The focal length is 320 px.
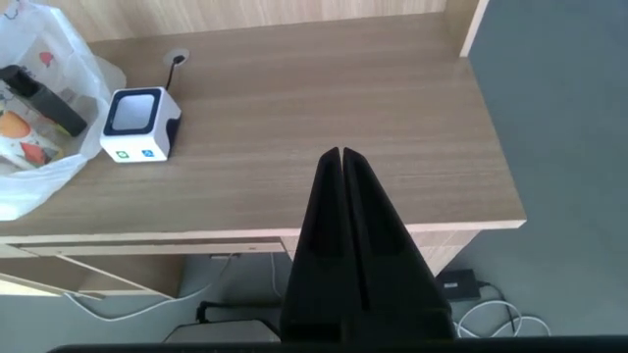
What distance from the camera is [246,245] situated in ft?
1.749

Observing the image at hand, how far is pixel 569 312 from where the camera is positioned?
96.6 cm

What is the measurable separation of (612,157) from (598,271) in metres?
0.476

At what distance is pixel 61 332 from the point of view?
3.438ft

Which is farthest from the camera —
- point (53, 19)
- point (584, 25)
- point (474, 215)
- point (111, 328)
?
point (584, 25)

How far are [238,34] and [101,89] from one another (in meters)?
0.278

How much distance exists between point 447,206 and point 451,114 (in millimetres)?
162

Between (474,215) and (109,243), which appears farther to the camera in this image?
(109,243)

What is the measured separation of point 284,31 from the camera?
2.133 feet

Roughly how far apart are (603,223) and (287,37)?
1.209 meters

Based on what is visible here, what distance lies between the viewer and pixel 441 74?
1.768 ft

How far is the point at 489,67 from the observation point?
4.925 ft

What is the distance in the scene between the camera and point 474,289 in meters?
1.008

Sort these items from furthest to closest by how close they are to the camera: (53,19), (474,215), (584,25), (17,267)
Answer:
(584,25) > (17,267) > (53,19) > (474,215)

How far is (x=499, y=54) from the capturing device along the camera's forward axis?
1535 millimetres

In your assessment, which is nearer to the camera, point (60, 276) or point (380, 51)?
point (380, 51)

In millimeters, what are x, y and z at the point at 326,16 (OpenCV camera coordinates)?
(23, -320, 643)

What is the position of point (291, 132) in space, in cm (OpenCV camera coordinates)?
(-3.5, -6.7, 50.4)

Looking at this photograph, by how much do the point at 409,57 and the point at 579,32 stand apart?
1564 millimetres

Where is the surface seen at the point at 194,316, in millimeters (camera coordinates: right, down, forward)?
(-388, 456, 1033)

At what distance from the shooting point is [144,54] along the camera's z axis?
0.659 meters

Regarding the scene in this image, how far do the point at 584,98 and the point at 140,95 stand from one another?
1.665 metres

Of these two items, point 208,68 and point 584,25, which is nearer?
point 208,68
